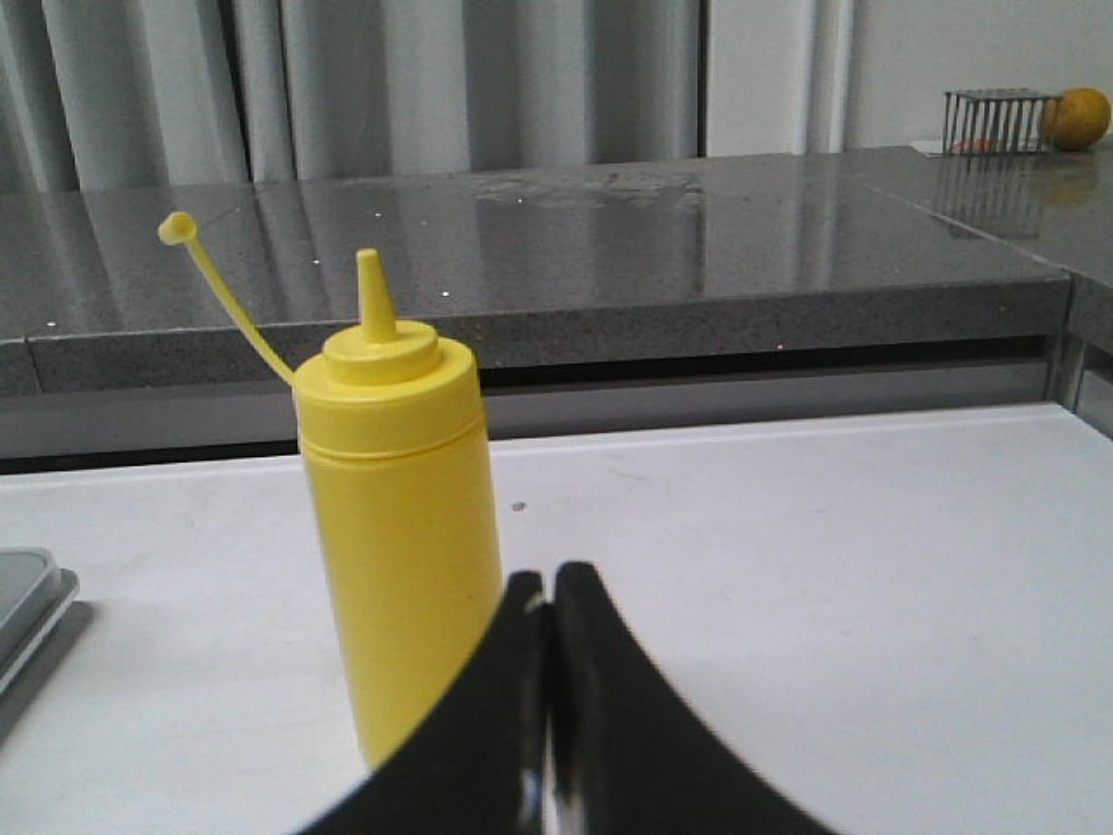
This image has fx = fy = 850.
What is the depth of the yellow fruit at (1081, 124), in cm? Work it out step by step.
Physical size ≈ 6.3 cm
Edges: (1062, 99), (1094, 141)
Size in pixels = √((1094 - 1062)² + (141 - 99)²) = 53 px
Depth = focal length · physical size / size in pixels = 850 · 6.3 / 53 = 101.0 cm
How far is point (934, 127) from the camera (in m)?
1.144
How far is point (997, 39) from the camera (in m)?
1.101
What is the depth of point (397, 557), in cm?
28.4
